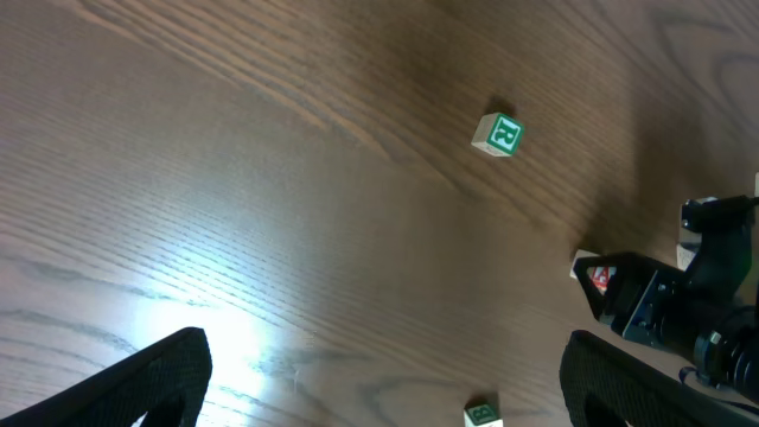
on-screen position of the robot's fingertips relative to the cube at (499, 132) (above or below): below
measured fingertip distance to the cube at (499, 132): 0.286 metres
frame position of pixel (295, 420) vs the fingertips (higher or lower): lower
